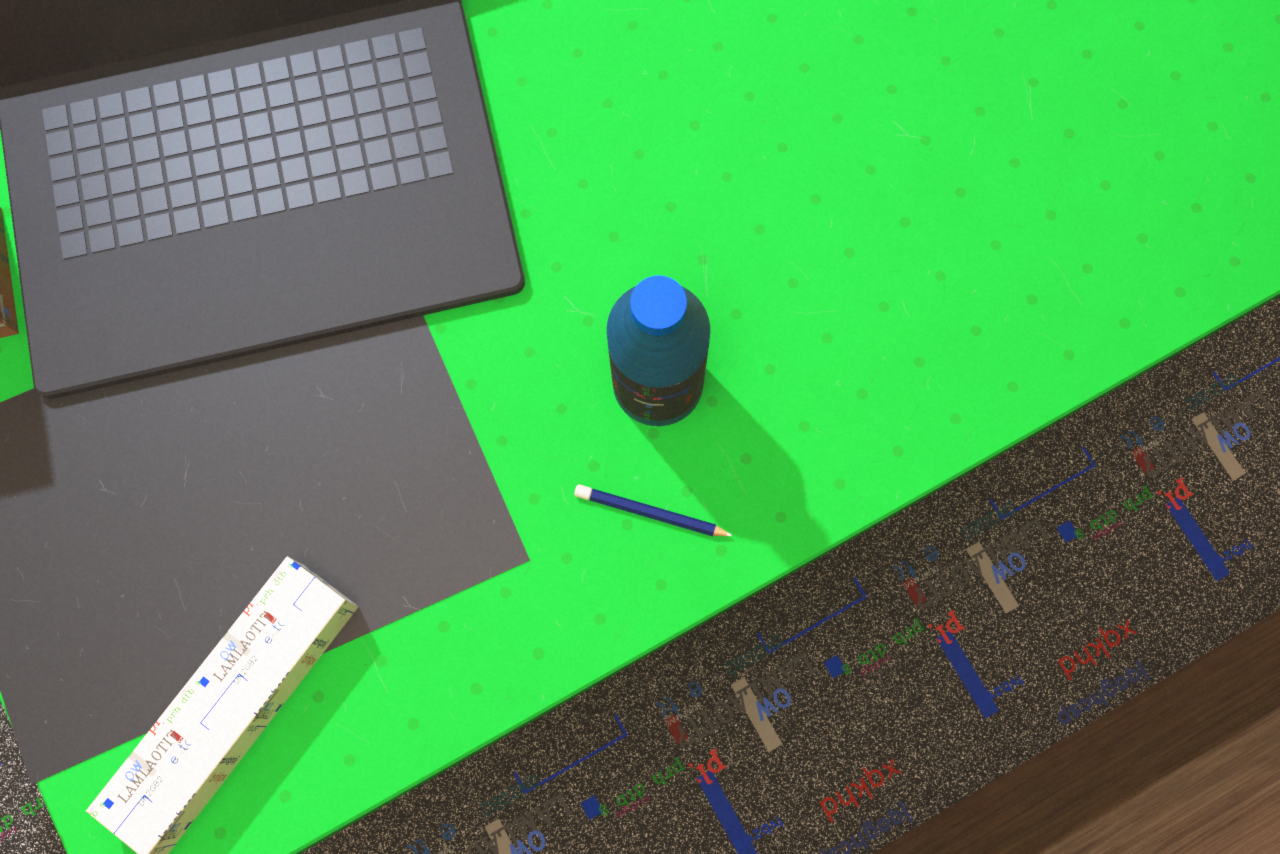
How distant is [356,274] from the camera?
0.87 metres

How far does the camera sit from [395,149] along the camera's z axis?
2.912 feet

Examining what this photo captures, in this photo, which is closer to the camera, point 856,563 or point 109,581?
point 109,581

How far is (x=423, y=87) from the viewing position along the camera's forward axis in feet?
2.95

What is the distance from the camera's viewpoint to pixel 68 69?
0.89 m

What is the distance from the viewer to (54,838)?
157.8 centimetres

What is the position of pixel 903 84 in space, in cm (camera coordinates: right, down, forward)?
(18.2, -23.6, 91.0)

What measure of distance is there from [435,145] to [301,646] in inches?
13.47

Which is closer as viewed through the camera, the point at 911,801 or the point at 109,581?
the point at 109,581

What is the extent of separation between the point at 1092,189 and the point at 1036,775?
2.615 feet

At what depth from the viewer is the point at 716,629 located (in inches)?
64.07

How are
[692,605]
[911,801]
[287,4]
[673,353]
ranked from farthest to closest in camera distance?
[911,801] → [287,4] → [692,605] → [673,353]

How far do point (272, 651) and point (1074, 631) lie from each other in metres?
1.13

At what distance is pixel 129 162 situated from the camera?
88.8 centimetres

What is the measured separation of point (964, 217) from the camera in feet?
2.91

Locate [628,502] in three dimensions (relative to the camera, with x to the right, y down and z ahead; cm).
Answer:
(-0.7, 4.8, 83.6)

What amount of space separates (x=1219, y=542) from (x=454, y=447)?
1164mm
